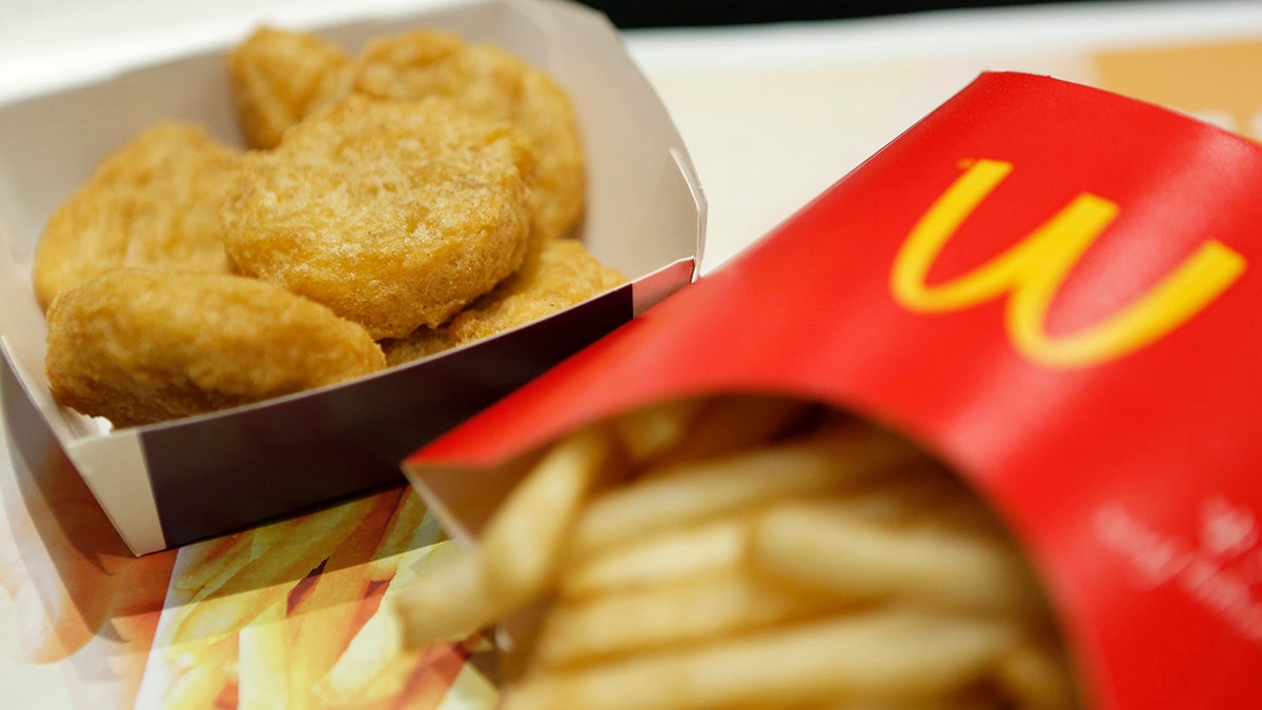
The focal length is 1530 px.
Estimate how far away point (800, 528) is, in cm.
18.8
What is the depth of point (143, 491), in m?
0.237
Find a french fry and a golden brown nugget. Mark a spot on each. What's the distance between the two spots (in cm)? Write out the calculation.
French fry: at (736, 484), depth ≈ 20.4 cm
Golden brown nugget: at (191, 345), depth ≈ 22.4 cm
Difference in the image plane ≈ 8.0 cm
Depth difference = 22.4 - 20.4 = 2.0 cm
Straight-line distance = √(difference in the image plane² + depth difference²) = √(8.0² + 2.0²) = 8.2 cm
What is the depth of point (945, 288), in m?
0.210
